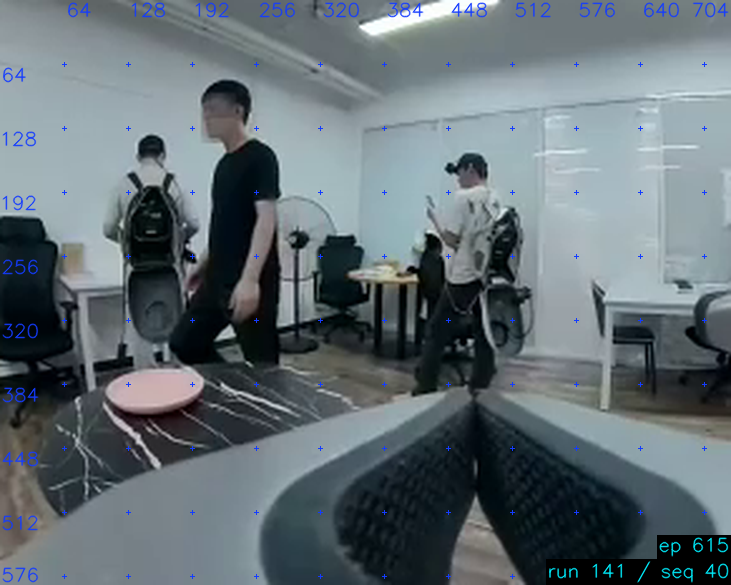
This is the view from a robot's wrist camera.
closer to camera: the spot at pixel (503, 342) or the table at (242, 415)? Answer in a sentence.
Comparing the spot at pixel (503, 342) and the table at (242, 415), the smaller distance from the camera belongs to the table at (242, 415).
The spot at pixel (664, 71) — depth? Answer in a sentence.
The spot at pixel (664, 71) lies at roughly 2.14 m from the camera.
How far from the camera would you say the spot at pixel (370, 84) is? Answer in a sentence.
From the viewpoint of this photo, the spot at pixel (370, 84) is 4.11 m away.
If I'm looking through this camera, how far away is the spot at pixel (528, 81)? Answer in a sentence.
The distance between the lens and the spot at pixel (528, 81) is 2.93 m.
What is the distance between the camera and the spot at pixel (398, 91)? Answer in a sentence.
The camera is separated from the spot at pixel (398, 91) by 3.87 m.
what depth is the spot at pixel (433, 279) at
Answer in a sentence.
The camera is separated from the spot at pixel (433, 279) by 2.68 m.
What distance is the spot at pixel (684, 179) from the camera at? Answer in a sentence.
Measured from the camera, the spot at pixel (684, 179) is 2.22 m away.
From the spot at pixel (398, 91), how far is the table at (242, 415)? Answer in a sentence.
A straight line from the spot at pixel (398, 91) to the table at (242, 415) would be 3.92 m long.
